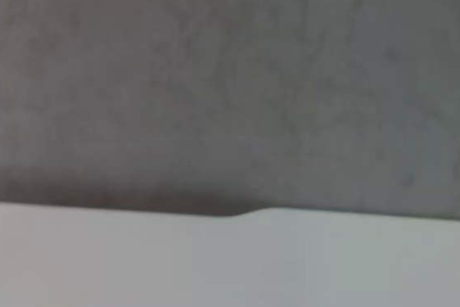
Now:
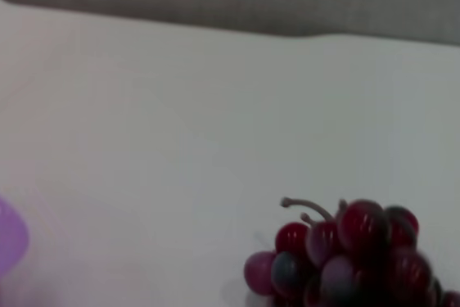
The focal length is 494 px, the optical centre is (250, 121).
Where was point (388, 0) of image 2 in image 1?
[314, 163]
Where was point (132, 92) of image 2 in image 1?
[60, 297]
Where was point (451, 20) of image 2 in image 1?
[375, 178]
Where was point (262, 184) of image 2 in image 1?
out of view
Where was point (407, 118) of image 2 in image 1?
[339, 300]
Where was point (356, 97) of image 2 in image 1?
[290, 277]
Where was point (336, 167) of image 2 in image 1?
out of view
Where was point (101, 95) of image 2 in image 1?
[27, 304]
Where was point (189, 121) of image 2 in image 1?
out of view
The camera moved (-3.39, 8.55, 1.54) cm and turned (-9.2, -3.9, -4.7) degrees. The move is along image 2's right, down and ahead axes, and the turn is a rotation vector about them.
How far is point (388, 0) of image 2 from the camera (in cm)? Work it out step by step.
In image 1: (314, 163)
Lens distortion: small
Corrected for the turn = (314, 163) rotated by (9.2, 3.9, 4.7) degrees = (348, 90)
Shift in y = 90 - 0 = 90 px
Pixels from centre = 90 - 121 = -31 px
Depth = (focal length * move down - pixels from centre * move ahead) / shift = (494 * 8.55 - (-31) * 1.54) / 90 = (4223.7 - (-47.74)) / 90 = 4271.44 / 90 = 47.5 cm
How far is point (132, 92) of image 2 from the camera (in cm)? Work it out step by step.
In image 1: (60, 297)
Lens distortion: small
Corrected for the turn = (60, 297) rotated by (9.2, 3.9, 4.7) degrees = (95, 195)
Shift in y = 195 - 92 = 103 px
Pixels from centre = 195 - 121 = 74 px
Depth = (focal length * move down - pixels from centre * move ahead) / shift = (494 * 8.55 - 74 * 1.54) / 103 = (4223.7 - 113.96) / 103 = 4109.74 / 103 = 39.9 cm
